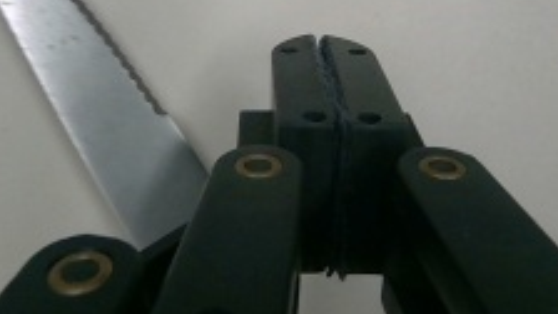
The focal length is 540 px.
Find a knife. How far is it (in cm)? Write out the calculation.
Position in the image: (135, 153)
Edge pixels: (29, 64), (101, 23)
Apparent span = √((101 − 29)² + (64 − 23)²) = 83 px
Physical span ≈ 1.7 cm
Distance from the camera = focal length × physical span ÷ apparent span = 540 × 1.7 ÷ 83 = 11.1 cm
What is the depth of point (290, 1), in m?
0.129
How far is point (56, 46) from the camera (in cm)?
11.8
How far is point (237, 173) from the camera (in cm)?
7.2
